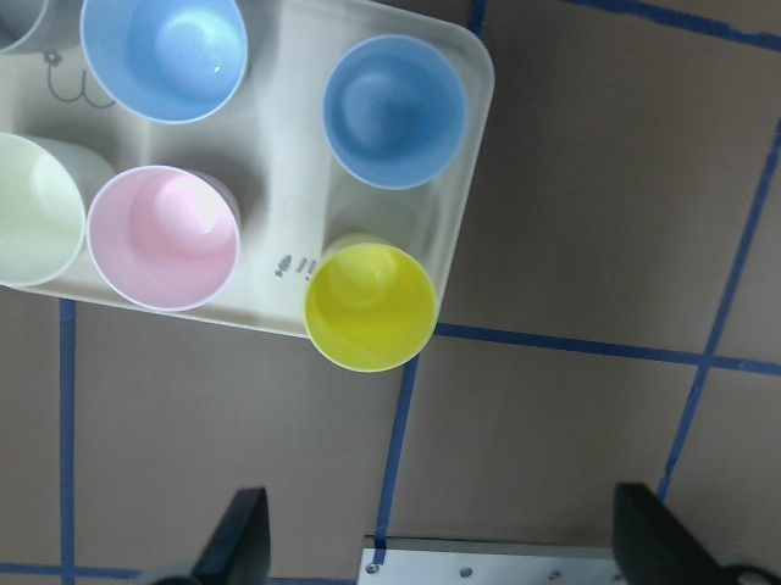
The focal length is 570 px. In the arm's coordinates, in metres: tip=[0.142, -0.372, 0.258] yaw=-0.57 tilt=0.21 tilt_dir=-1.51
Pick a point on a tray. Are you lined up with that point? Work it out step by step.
Tray: at (264, 145)
Where the gripper would land: (371, 286)
Offset right in the picture ≈ -0.066 m
Offset up in the picture ≈ 0.093 m
Picture right, in the arm's axes = (cos(yaw), sin(yaw)) = (cos(-0.57), sin(-0.57)) = (0.842, -0.540)
Picture up, in the arm's axes = (-sin(yaw), cos(yaw)) = (0.540, 0.842)
Move = offset right × picture right + offset up × picture up = -0.066 × (0.842, -0.540) + 0.093 × (0.540, 0.842) = (-0.005, 0.114) m
Goal = tip + move = (0.142, -0.372) + (-0.005, 0.114) = (0.137, -0.258) m
Distance to move = √((-0.005)² + 0.114²) = 0.114 m
Lined up (within 0.02 m)? 0.114 ≥ 0.02, so no
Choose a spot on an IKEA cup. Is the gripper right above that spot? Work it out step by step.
IKEA cup: at (161, 222)
Where the gripper would land: (371, 286)
Offset right in the picture ≈ -0.135 m
Offset up in the picture ≈ 0.047 m
Picture right, in the arm's axes = (cos(yaw), sin(yaw)) = (cos(-0.57), sin(-0.57)) = (0.842, -0.540)
Picture up, in the arm's axes = (-sin(yaw), cos(yaw)) = (0.540, 0.842)
Move = offset right × picture right + offset up × picture up = -0.135 × (0.842, -0.540) + 0.047 × (0.540, 0.842) = (-0.088, 0.112) m
Goal = tip + move = (0.142, -0.372) + (-0.088, 0.112) = (0.054, -0.260) m
Distance to move = √((-0.088)² + 0.112²) = 0.142 m
Lined up (within 0.02 m)? 0.142 ≥ 0.02, so no
